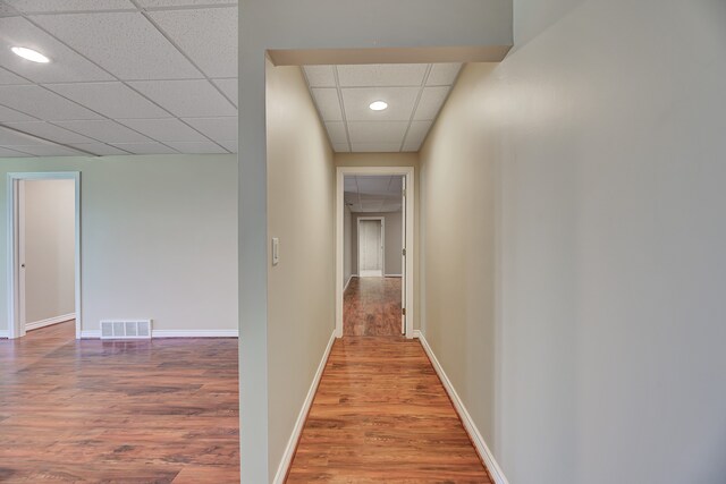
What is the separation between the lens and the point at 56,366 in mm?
3078

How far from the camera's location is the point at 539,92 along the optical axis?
115 cm

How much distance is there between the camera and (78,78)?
6.75 feet

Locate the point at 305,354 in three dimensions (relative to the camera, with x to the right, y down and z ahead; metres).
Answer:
(-0.40, 0.78, 2.21)

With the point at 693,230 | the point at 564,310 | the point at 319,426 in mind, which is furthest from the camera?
the point at 319,426

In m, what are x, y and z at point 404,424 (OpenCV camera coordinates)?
(0.26, 1.17, 2.04)

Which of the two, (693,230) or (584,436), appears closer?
(693,230)

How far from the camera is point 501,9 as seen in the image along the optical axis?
1380 mm

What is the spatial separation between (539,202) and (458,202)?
1.01 m

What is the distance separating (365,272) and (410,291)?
8090mm

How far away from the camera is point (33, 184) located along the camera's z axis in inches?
170

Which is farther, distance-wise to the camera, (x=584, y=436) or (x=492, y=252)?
(x=492, y=252)

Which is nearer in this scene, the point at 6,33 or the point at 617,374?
the point at 617,374

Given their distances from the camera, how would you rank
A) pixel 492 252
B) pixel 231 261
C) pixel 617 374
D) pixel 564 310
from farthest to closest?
1. pixel 231 261
2. pixel 492 252
3. pixel 564 310
4. pixel 617 374

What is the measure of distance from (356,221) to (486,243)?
9185mm

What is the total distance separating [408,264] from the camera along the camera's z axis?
12.9 ft

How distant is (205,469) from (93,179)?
3.94 m

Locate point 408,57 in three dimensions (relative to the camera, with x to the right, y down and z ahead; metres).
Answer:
(0.21, -0.85, 1.46)

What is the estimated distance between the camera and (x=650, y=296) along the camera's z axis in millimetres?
701

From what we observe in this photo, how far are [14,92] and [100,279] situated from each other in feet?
7.90

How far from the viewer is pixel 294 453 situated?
5.75 feet

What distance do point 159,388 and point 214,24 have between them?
105 inches
